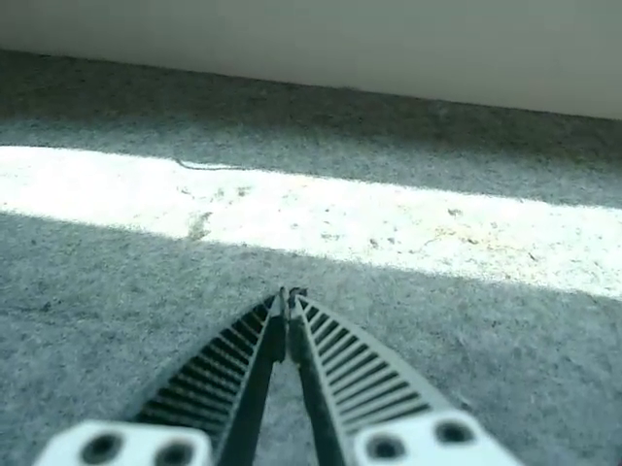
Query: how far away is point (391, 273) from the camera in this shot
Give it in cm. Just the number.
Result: 28.2
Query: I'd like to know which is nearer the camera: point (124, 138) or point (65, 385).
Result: point (65, 385)
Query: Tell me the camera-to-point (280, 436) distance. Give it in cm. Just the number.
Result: 20.5
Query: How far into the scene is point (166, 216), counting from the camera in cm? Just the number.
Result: 29.8
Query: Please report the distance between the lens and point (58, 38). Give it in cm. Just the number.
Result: 42.9
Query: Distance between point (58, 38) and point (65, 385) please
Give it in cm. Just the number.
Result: 36.6
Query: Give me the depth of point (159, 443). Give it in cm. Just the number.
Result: 7.3
